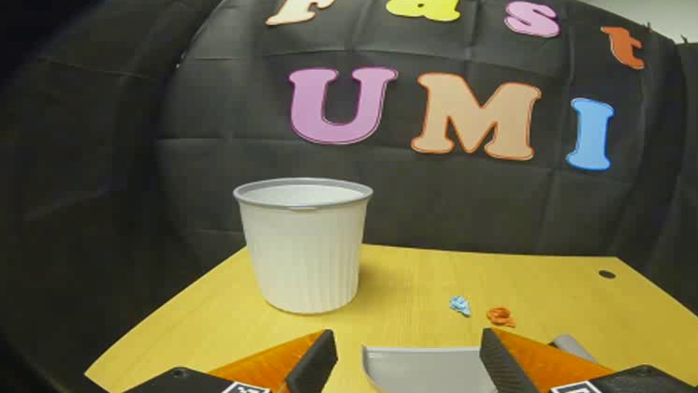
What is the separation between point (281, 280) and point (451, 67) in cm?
67.6

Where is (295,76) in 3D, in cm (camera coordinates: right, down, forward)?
(-15.8, -36.6, 74.4)

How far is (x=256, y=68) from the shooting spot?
75.8cm

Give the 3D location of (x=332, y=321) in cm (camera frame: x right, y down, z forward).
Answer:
(-3.5, 23.0, 45.2)

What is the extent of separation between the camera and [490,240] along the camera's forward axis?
732 mm

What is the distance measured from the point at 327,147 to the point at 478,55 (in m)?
0.485

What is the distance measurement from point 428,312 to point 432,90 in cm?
58.7

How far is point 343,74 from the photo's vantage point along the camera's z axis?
0.723 m

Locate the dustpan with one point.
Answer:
(423, 377)

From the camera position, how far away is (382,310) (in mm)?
493

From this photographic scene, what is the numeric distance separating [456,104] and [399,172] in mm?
248

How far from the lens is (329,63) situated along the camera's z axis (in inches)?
28.52

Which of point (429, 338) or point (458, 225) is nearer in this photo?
point (429, 338)

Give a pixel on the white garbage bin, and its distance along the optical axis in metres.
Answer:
(304, 244), 0.419 metres

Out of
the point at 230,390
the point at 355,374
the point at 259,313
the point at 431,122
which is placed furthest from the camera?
the point at 431,122

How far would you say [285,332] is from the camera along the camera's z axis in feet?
1.341

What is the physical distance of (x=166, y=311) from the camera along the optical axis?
421mm

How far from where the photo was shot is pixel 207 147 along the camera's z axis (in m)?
0.816
